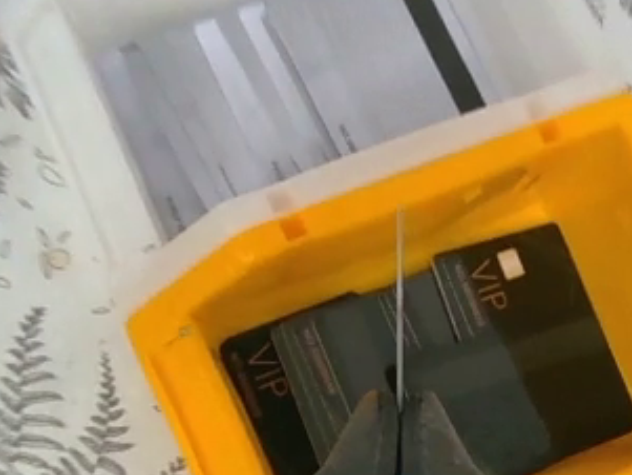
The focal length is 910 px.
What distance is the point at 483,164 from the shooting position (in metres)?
0.283

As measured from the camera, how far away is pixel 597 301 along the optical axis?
1.152 feet

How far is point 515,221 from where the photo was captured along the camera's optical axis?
357mm

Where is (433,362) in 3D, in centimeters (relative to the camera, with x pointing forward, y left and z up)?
(33.1, -4.4, -4.6)

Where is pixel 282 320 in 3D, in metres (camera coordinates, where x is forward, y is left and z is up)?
(0.332, 0.011, -0.030)

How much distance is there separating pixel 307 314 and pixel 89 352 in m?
0.079

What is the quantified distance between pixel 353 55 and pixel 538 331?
13.1cm

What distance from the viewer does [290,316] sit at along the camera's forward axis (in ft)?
1.091

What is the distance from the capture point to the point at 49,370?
0.330 meters

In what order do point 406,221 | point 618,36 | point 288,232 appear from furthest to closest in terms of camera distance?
point 618,36 > point 406,221 > point 288,232

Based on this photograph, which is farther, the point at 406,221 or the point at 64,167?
the point at 64,167

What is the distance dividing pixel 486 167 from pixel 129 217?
117 mm

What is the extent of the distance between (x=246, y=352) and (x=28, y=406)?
0.078 meters

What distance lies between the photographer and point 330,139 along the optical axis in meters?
0.355

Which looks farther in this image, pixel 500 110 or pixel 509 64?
pixel 509 64

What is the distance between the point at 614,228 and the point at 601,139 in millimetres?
39

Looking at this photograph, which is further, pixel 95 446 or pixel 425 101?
pixel 425 101

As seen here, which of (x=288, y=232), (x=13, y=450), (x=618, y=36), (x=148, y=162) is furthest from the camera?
(x=618, y=36)

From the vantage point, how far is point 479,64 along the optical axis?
37.4cm

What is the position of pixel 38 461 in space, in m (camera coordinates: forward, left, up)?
(0.321, 0.095, -0.078)

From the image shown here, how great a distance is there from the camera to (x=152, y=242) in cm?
30.3

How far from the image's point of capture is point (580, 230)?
34.7cm

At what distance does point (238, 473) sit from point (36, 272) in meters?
0.112
